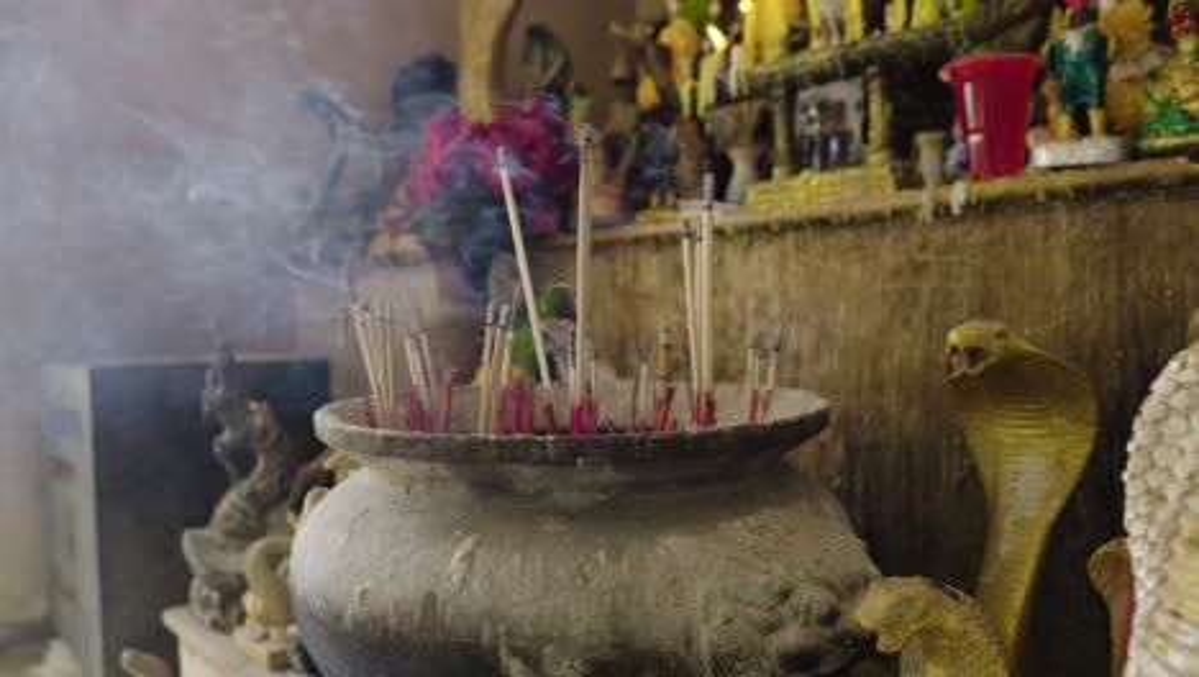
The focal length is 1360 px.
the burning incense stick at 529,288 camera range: 39 inches
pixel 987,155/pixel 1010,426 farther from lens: pixel 987,155
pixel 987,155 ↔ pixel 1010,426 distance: 11 inches
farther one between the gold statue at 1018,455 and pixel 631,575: the gold statue at 1018,455
